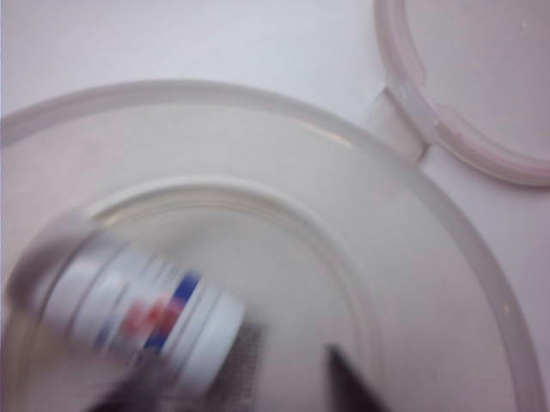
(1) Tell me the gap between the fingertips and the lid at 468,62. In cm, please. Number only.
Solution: 16.7
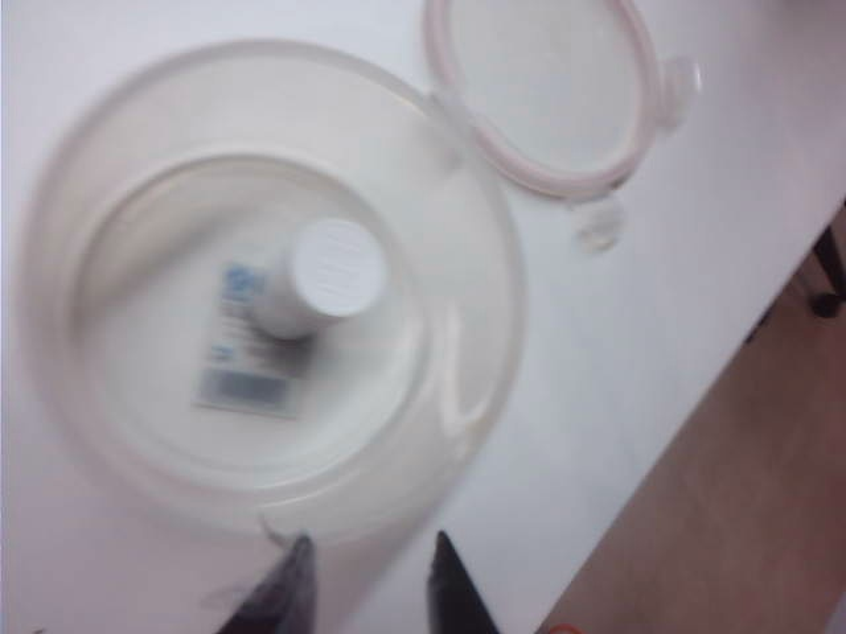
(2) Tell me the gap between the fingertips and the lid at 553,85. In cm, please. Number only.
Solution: 30.0
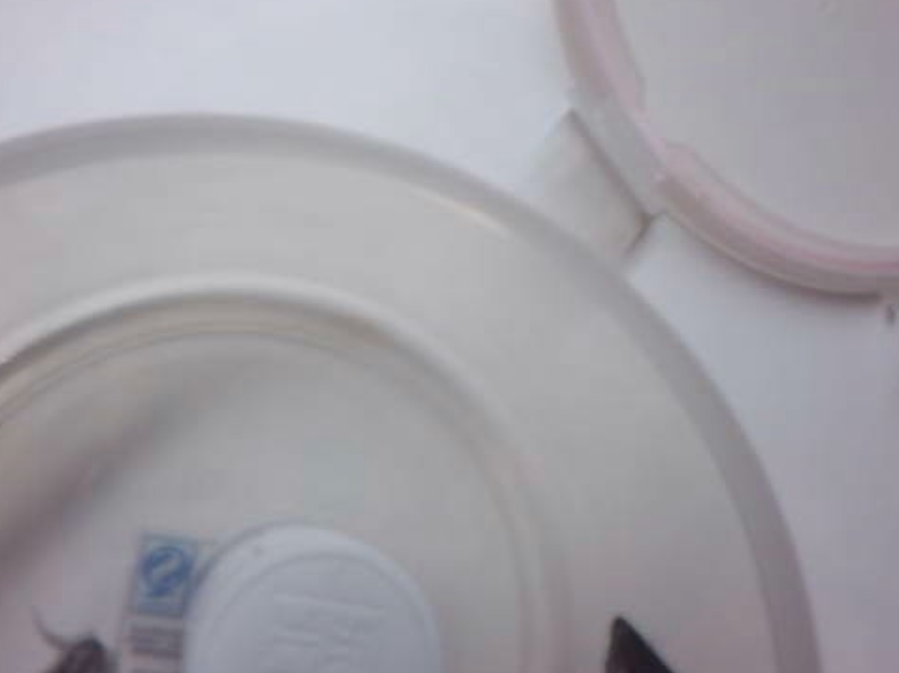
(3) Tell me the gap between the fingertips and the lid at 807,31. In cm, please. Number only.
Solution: 20.1
